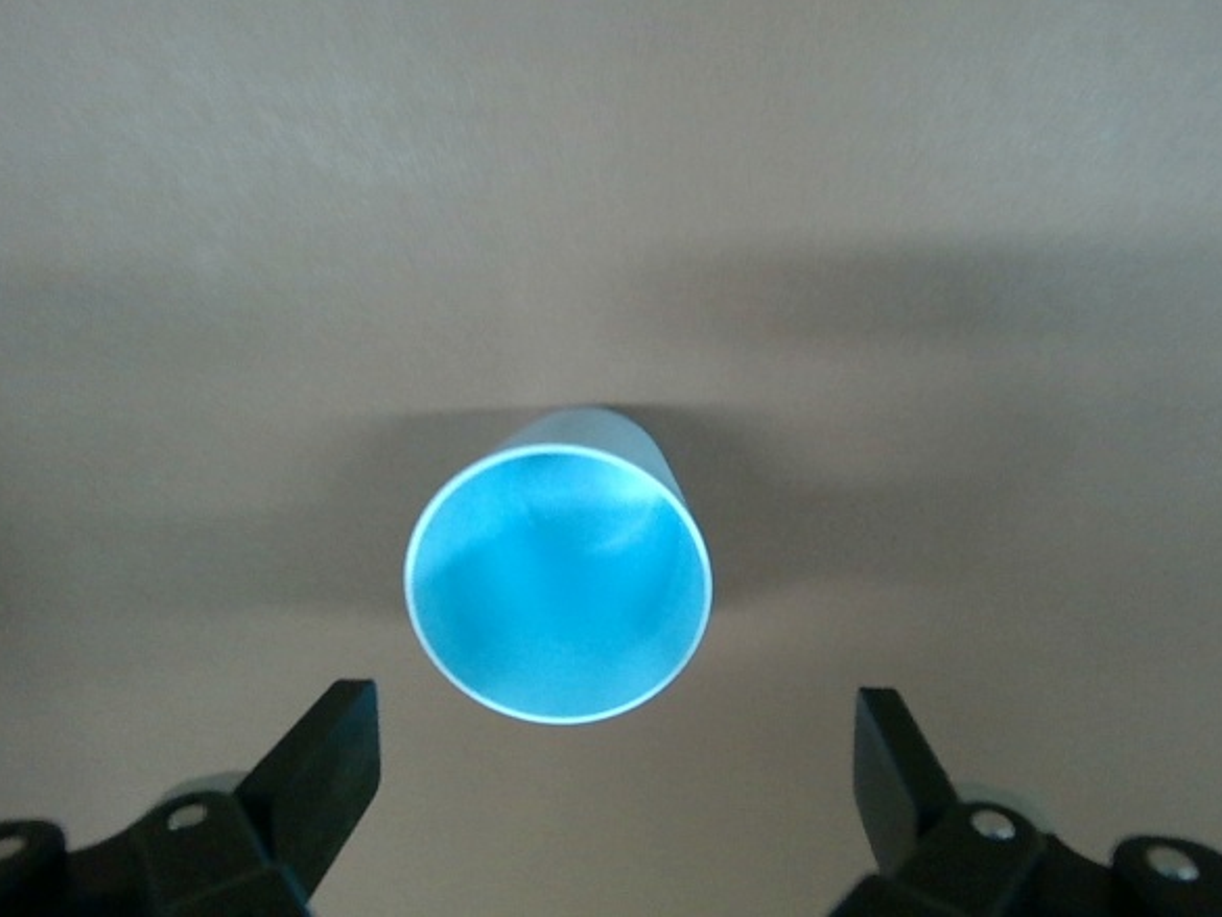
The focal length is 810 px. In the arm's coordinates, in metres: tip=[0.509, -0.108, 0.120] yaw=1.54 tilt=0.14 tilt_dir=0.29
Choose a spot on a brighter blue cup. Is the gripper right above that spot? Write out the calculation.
Brighter blue cup: at (558, 573)
Spot straight below the gripper: (623, 525)
Offset right in the picture ≈ -0.022 m
Offset up in the picture ≈ -0.013 m
Picture right, in the arm's axes = (cos(yaw), sin(yaw)) = (cos(1.54), sin(1.54)) = (0.031, 1.000)
Picture up, in the arm's axes = (-sin(yaw), cos(yaw)) = (-1.000, 0.031)
Move = offset right · picture right + offset up · picture up = -0.022 · (0.031, 1.000) + (-0.013) · (-1.000, 0.031) = (0.012, -0.022) m
Target = tip + move = (0.509, -0.108) + (0.012, -0.022) = (0.521, -0.130) m
Length of the move = √(0.012² + (-0.022)²) = 0.025 m
Lined up (within 0.02 m)? 0.025 ≥ 0.02, so no
